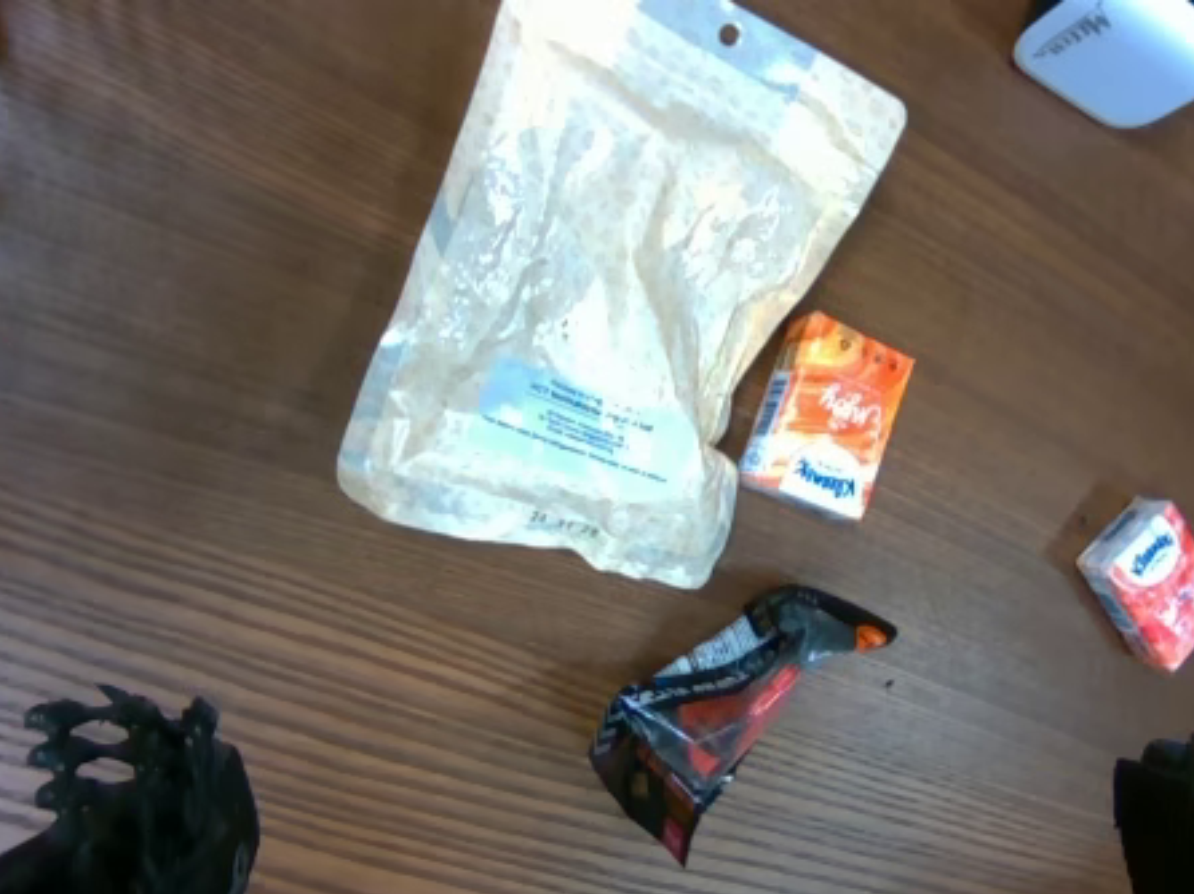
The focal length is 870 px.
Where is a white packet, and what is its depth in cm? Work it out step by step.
Pixel: (673, 151)
Endpoints: (431, 214), (768, 338)
Size in pixels = √((768 − 431)² + (338 − 214)²) = 359 px
Actual size ≈ 13.4 cm
Distance from the camera = focal length × actual size / size in pixels = 870 × 13.4 / 359 = 32.5 cm
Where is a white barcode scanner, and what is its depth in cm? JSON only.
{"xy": [1131, 54], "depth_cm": 38.8}
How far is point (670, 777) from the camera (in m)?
0.335
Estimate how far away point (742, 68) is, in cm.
33.7
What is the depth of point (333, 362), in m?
0.309
